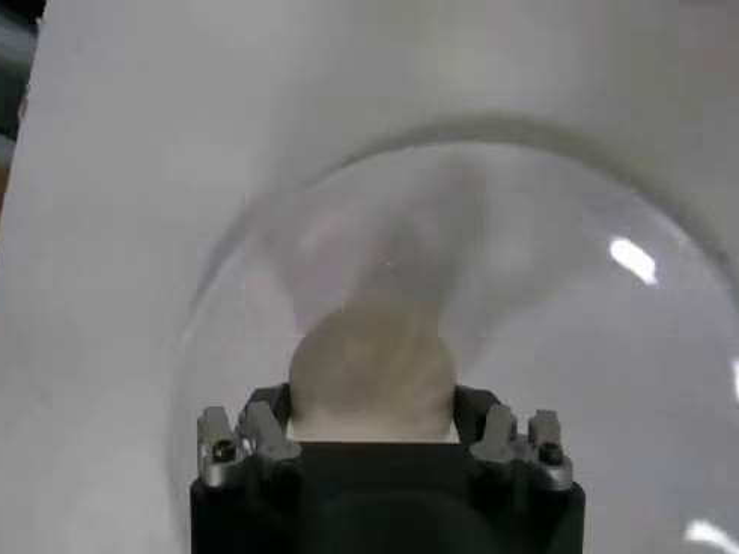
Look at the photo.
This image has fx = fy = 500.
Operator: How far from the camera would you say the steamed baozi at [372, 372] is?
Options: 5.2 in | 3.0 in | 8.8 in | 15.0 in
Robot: 8.8 in
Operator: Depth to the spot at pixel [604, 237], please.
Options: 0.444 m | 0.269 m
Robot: 0.269 m
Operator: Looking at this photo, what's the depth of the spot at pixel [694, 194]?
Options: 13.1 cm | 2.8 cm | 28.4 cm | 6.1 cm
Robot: 28.4 cm
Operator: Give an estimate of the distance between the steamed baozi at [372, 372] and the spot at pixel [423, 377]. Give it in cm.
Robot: 2.3 cm.
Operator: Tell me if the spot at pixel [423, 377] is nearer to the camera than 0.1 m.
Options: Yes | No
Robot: No
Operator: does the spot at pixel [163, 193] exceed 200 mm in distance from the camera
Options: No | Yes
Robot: Yes
